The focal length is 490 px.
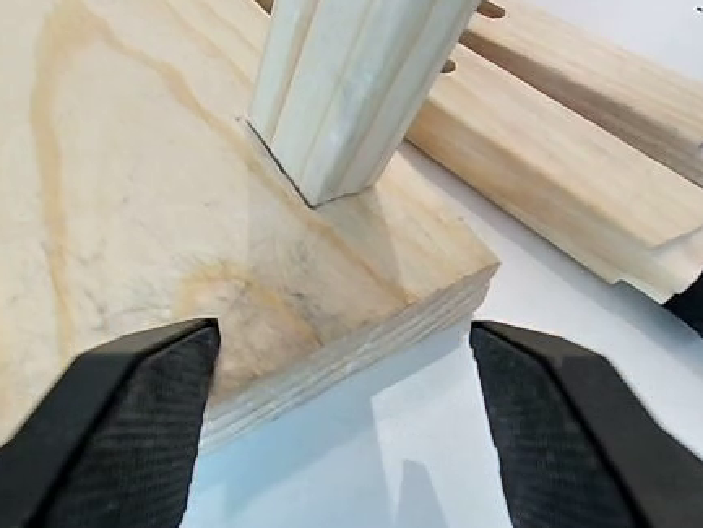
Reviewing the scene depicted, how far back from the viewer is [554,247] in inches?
6.29

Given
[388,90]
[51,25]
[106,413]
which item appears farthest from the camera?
[51,25]

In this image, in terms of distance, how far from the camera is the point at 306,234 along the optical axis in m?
0.114

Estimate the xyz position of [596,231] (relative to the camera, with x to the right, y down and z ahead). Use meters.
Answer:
(0.070, -0.009, 0.143)

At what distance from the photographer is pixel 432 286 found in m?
0.110

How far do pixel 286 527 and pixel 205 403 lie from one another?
34mm

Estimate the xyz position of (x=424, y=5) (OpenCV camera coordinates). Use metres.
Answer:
(0.012, -0.043, 0.086)

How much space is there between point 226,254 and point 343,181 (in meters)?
0.032

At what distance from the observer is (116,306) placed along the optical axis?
95 mm

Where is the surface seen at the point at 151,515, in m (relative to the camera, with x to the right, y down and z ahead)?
(-0.028, 0.035, 0.066)

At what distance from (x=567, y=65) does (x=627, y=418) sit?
0.165 meters

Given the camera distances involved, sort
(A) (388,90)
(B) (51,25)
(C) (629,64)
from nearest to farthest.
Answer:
(A) (388,90) → (B) (51,25) → (C) (629,64)

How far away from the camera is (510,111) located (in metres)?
0.164

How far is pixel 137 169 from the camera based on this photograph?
0.119 metres

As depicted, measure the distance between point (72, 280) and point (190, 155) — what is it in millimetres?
43

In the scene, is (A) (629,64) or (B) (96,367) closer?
(B) (96,367)

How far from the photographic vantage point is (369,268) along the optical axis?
11.1cm

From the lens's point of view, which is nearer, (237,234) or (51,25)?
(237,234)

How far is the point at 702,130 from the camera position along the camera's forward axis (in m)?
0.174

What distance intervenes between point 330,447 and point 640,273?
0.098 m

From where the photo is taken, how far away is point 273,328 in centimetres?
9.7

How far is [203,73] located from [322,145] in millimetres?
59
